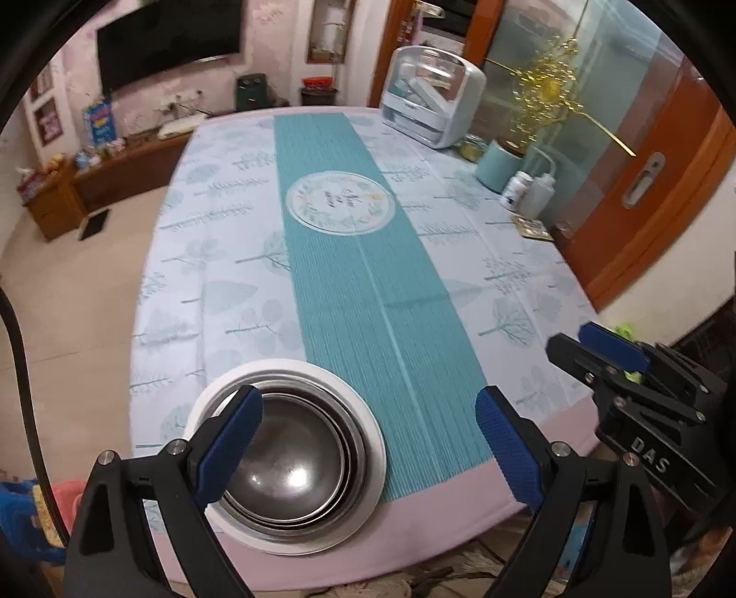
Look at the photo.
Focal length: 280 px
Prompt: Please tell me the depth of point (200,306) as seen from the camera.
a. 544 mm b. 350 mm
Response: b

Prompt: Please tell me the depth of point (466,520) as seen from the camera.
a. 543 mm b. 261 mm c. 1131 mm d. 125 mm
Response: b

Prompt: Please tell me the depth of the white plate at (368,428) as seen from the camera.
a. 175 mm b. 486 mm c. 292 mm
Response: c

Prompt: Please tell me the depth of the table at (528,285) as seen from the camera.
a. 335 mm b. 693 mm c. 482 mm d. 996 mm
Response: c

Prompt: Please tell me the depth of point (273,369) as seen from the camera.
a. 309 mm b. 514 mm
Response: a

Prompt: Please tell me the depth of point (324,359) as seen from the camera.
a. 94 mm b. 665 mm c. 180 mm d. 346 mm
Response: d

